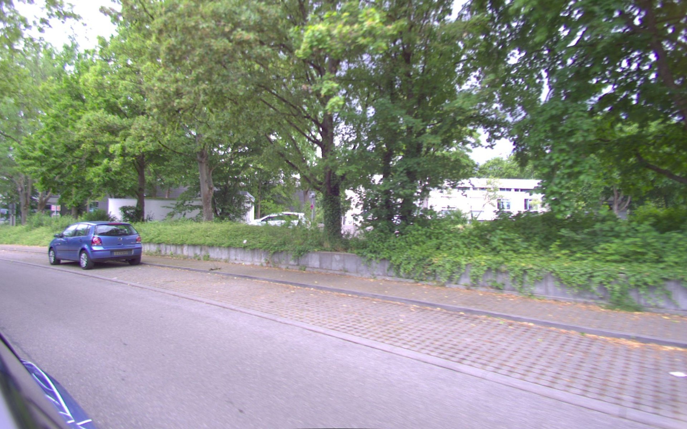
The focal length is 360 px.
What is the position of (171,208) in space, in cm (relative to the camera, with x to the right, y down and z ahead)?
(-1253, -34, 2690)

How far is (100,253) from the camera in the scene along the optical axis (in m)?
10.8

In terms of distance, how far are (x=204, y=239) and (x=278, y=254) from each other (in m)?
4.23

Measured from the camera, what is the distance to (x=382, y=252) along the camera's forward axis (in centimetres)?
819

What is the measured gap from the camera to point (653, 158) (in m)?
10.4

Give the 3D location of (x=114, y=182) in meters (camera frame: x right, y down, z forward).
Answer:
(-14.22, -1.88, 22.68)

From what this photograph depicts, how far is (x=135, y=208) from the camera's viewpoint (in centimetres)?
2656

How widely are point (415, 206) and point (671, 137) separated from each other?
286 inches

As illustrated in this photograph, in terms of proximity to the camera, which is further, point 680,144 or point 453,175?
point 680,144

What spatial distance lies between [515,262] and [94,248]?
1139 centimetres

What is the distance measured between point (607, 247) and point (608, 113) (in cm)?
595

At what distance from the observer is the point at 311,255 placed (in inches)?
376

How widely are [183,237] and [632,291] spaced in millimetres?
13343

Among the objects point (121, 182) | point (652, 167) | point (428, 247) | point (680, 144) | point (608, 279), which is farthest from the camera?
point (121, 182)

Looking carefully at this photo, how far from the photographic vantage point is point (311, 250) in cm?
961

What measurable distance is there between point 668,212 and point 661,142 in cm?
238

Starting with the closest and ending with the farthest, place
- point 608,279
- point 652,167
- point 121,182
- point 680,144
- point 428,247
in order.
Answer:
point 608,279
point 428,247
point 652,167
point 680,144
point 121,182

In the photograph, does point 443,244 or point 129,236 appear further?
point 129,236

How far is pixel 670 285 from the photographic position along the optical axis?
196 inches

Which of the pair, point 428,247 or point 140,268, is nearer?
point 428,247

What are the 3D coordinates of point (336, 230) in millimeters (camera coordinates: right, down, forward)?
(-44, 499, 10641)

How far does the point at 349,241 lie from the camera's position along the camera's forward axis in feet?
34.9

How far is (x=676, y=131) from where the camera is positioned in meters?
8.69
